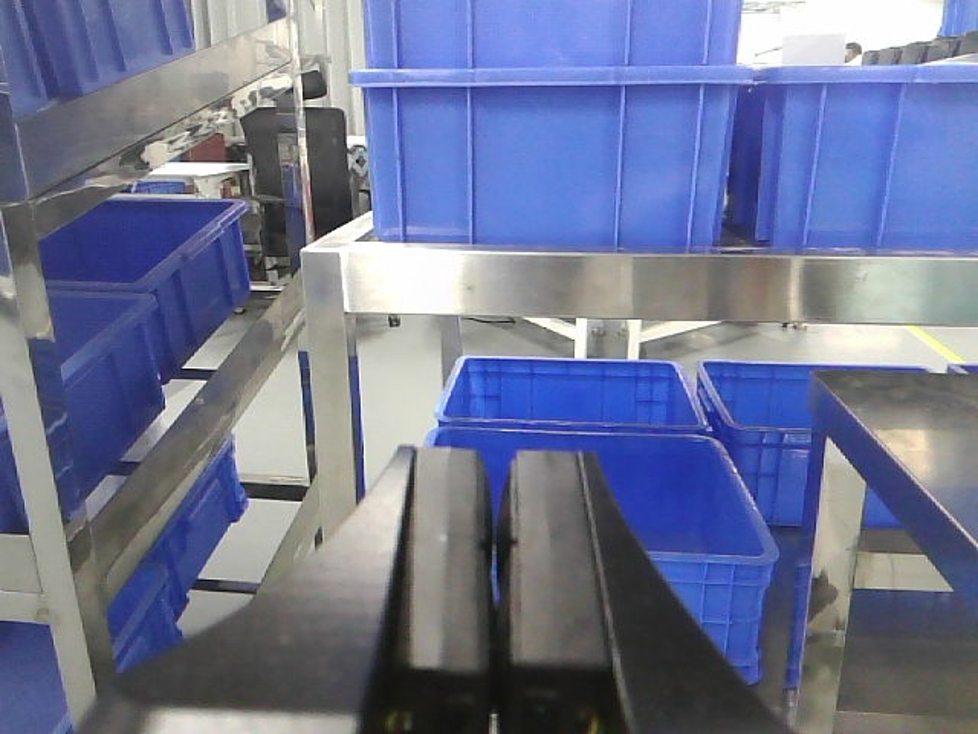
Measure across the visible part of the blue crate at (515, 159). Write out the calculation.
True size ≈ 31.7 cm
Edges: (372, 159), (728, 159)
Size in the image = 728 - 372 = 356 px
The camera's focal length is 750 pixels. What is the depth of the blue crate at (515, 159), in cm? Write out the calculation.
Distance = focal length × true size / size in the image = 750 × 31.7 / 356 = 66.8 cm
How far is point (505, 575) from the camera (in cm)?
8.6
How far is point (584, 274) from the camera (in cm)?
63.9
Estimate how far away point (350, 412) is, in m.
0.70
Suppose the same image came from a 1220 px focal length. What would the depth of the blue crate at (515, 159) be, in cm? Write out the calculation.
Distance = focal length × true size / size in the image = 1220 × 31.7 / 356 = 108.6 cm
